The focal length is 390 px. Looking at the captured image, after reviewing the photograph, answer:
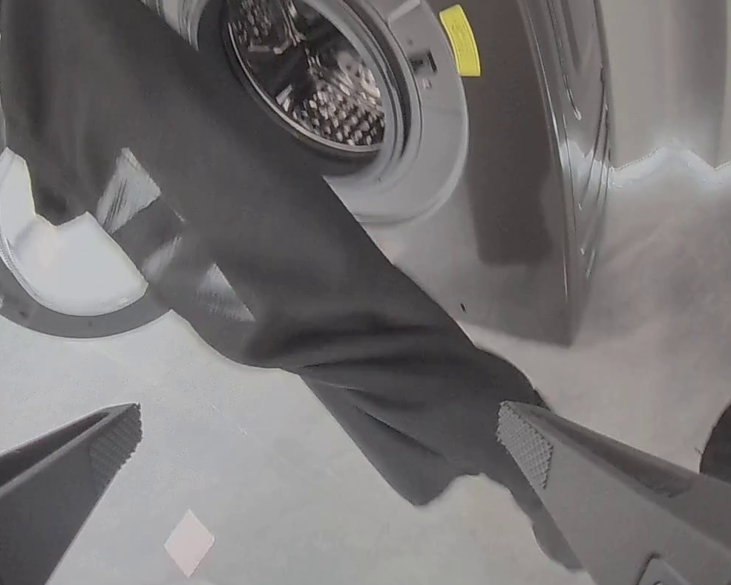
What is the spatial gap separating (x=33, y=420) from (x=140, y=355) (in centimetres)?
56.9

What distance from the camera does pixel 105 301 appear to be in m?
0.517

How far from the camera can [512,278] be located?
0.475 m

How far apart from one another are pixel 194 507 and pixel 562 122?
815mm

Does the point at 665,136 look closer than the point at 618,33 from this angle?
No

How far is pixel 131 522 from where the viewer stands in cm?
67.4

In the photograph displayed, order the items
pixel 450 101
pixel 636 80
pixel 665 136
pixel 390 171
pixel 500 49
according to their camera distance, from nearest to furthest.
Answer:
pixel 500 49 → pixel 450 101 → pixel 390 171 → pixel 636 80 → pixel 665 136

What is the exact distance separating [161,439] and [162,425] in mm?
36

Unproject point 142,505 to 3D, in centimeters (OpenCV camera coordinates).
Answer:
(-44.3, 46.4, 69.2)

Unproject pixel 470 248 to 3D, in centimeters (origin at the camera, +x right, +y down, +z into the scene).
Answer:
(12.8, -5.2, 46.7)

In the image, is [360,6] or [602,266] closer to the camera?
[360,6]

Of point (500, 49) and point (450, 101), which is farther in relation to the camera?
point (450, 101)

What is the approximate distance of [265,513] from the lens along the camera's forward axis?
60.2 centimetres

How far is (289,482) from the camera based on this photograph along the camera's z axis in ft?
2.044

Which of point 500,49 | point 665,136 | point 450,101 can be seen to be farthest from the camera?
point 665,136

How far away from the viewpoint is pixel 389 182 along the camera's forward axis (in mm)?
453

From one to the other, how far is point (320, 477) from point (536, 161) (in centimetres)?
55.1

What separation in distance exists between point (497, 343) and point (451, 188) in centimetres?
31.4

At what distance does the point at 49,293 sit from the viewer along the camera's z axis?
466 mm

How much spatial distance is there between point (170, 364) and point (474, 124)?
0.909m

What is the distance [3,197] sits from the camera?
37.8 centimetres

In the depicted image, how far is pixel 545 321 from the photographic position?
1.696 ft

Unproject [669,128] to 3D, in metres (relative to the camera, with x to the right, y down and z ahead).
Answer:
(0.611, -0.288, 0.611)
